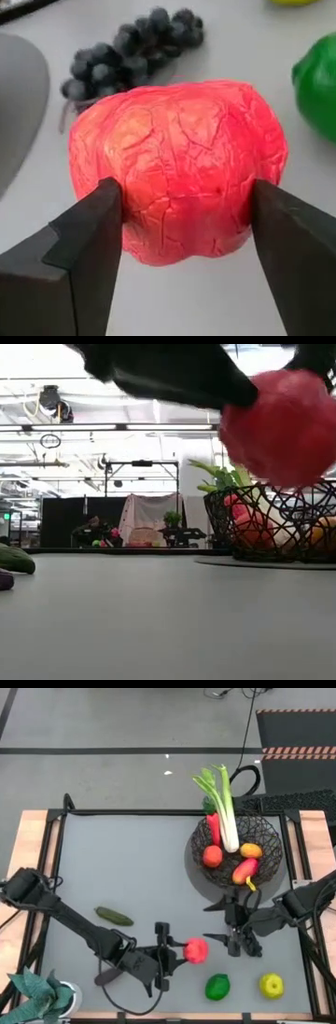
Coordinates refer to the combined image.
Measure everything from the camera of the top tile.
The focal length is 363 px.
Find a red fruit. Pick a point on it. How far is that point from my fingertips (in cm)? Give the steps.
Where the fingertips would meet: at (186, 201), depth ≈ 11.0 cm
Red fruit: at (178, 182), depth ≈ 9.8 cm
Forward = object depth - fingertip depth = 9.8 - 11.0 = -1.2 cm
Right of the fingertips ≈ -0.3 cm
Down from the fingertips ≈ -0.7 cm
Distance = √(forward² + right² + down²) = √((-1.2)² + (-0.3)² + (-0.7)²) = 1.4 cm
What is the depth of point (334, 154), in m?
0.222
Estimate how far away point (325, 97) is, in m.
0.199
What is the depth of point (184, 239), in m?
0.102
